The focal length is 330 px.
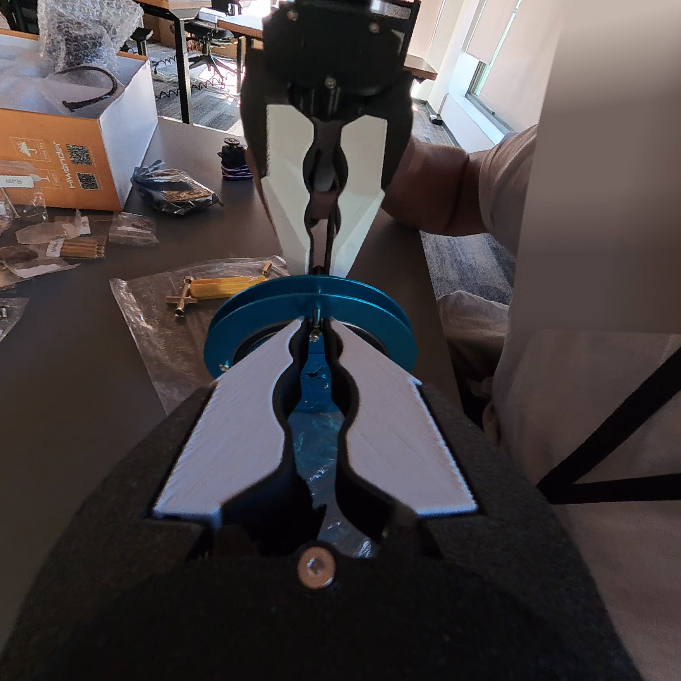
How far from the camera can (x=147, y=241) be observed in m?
0.33

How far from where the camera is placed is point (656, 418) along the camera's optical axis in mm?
220

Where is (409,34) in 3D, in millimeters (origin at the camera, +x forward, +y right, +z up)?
(1716, 325, 1495)

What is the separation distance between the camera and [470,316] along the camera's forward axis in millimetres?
504

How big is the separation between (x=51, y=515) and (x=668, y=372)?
35.5 centimetres

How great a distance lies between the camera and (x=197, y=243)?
13.79 inches

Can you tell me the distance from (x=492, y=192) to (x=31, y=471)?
454 mm

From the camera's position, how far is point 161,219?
14.50 inches

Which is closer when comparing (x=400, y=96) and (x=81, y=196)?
(x=400, y=96)

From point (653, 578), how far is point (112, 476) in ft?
0.98

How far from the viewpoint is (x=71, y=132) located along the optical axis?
0.30 meters

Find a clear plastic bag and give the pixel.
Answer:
(148, 324)

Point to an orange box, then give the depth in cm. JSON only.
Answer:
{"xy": [10, 148], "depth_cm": 29.1}

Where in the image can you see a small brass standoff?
(315,327)

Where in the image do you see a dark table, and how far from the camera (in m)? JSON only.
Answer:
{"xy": [32, 427], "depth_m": 0.187}

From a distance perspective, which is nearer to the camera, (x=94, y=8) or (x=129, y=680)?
(x=129, y=680)

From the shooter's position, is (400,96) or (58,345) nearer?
(400,96)

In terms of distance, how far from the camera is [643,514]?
0.722ft

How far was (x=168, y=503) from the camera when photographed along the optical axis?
62 millimetres

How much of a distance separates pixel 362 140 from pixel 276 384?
0.481 feet

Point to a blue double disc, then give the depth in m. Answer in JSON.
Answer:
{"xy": [268, 311], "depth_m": 0.151}

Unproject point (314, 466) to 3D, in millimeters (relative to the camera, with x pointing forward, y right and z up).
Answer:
(214, -18, -83)
